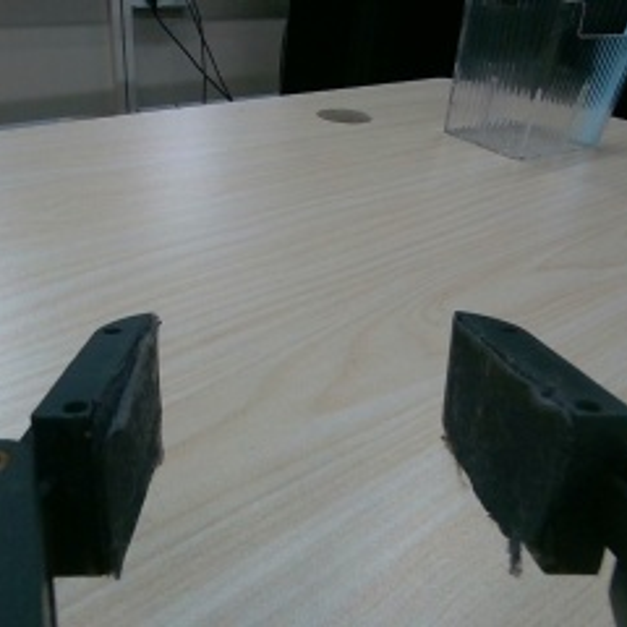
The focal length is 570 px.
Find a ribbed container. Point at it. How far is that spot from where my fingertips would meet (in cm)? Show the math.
Where the fingertips would meet: at (307, 352), depth ~ 11.4 cm
Ribbed container: at (549, 50), depth ~ 37.1 cm
Forward = object depth - fingertip depth = 37.1 - 11.4 = 25.7 cm
Right of the fingertips ~ 18.2 cm
Down from the fingertips ~ -18.1 cm
Distance = sqrt(forward**2 + right**2 + down**2) = sqrt(25.7**2 + 18.2**2 + (-18.1)**2) = 36.3 cm
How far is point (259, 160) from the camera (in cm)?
38.5
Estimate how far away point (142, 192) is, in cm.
33.0
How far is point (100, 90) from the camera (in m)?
1.44
